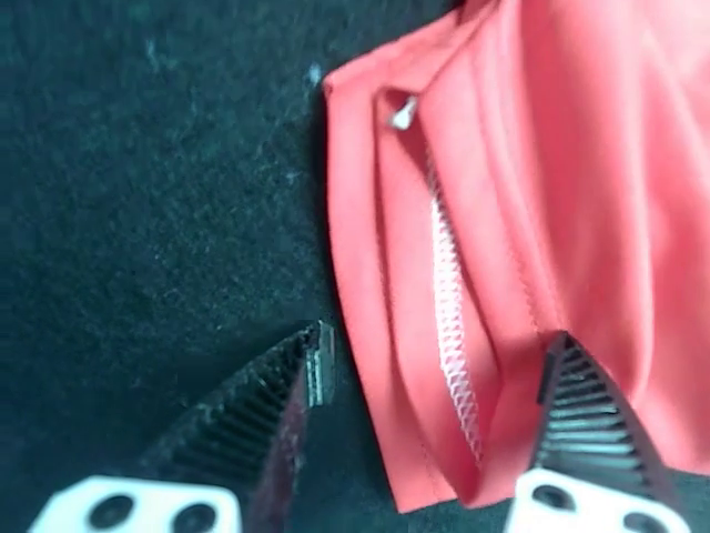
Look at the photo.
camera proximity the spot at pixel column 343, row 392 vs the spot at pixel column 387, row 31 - The spot at pixel column 387, row 31.
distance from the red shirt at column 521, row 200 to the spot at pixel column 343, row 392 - 6.9 cm.
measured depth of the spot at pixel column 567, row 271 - 12.0 cm.
